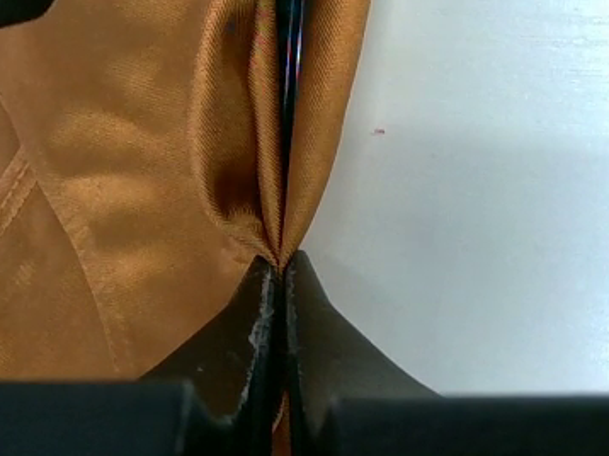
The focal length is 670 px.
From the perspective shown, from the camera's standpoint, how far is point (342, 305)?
16.2 centimetres

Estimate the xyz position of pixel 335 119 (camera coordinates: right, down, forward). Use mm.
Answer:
(7, -24, 149)

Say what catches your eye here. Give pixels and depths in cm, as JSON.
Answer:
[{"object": "napkin", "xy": [140, 79], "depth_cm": 17.5}]

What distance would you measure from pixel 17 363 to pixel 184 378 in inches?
5.79

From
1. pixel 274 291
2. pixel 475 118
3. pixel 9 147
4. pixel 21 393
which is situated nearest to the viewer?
pixel 21 393

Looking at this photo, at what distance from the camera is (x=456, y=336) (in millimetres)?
152

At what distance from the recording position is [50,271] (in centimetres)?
19.8

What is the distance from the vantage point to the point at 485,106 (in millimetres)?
142

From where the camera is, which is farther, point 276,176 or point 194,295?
point 194,295

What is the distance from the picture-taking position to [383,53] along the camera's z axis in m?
0.149

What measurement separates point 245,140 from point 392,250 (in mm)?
42

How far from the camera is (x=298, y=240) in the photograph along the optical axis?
0.150 metres

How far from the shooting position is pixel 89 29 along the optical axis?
179 mm

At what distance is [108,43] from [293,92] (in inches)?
2.37

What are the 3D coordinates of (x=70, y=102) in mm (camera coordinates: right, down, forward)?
(-66, -35, 185)

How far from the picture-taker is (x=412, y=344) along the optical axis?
0.157 meters

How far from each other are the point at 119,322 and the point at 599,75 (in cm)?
13.7

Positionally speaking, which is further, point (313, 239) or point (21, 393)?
point (313, 239)
